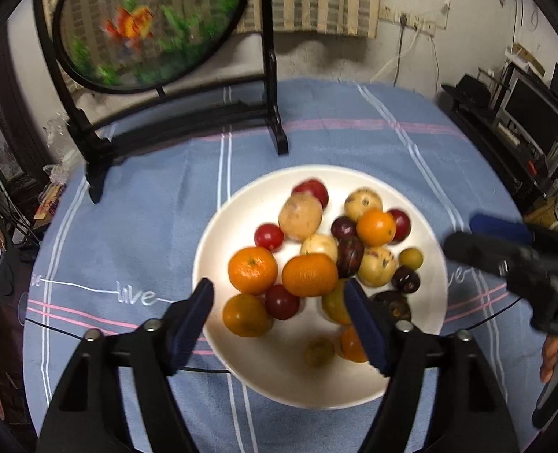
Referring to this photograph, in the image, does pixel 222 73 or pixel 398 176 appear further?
pixel 222 73

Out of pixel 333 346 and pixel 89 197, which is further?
pixel 89 197

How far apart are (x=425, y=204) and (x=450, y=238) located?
0.206 metres

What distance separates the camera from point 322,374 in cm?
16.6

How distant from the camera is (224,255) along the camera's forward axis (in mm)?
222

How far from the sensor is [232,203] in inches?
9.38

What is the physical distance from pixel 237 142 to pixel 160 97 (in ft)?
0.497

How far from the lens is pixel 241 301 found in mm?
173

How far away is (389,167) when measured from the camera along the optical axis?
29.9cm

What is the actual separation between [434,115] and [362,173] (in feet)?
1.054

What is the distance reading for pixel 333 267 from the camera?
172 millimetres

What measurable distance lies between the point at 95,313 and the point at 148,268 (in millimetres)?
100

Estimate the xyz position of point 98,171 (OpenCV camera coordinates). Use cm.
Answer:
(-33.0, -9.8, 30.3)

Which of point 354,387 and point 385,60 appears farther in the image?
point 385,60

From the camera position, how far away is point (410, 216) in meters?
0.230

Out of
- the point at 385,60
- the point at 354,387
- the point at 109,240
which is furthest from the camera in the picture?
the point at 385,60

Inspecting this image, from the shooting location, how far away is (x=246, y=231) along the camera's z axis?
0.793 ft

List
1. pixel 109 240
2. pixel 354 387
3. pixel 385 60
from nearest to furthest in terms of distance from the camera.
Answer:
pixel 354 387 < pixel 109 240 < pixel 385 60

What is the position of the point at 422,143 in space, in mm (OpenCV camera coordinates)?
(260, -148, 325)

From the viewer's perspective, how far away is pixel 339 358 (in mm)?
175

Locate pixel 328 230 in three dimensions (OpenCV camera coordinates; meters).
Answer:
(0.055, 0.005, 0.247)

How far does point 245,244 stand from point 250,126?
245 millimetres

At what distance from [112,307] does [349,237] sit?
277 millimetres
